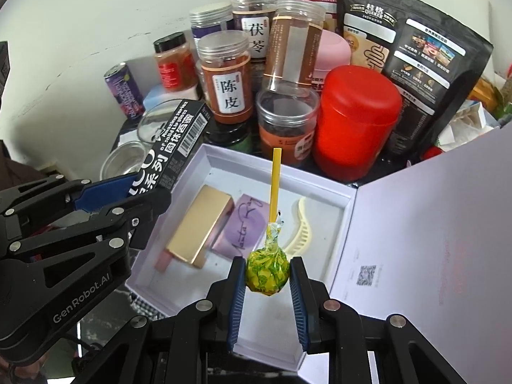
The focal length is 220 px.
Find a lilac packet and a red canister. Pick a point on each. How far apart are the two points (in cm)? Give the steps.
Lilac packet: at (241, 234), depth ≈ 27.7 cm
Red canister: at (360, 103), depth ≈ 20.3 cm
Offset in the image plane ≈ 19.7 cm
Depth offset = 27.7 - 20.3 = 7.4 cm
Straight-line distance = √(offset in the image plane² + depth offset²) = √(19.7² + 7.4²) = 21.0 cm
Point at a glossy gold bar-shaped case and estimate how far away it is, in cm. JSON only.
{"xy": [197, 231], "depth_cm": 25.8}
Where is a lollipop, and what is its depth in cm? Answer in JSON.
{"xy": [267, 272], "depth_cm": 10.5}
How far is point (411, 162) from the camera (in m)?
0.305
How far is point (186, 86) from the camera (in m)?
0.345
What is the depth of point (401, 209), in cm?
17.4
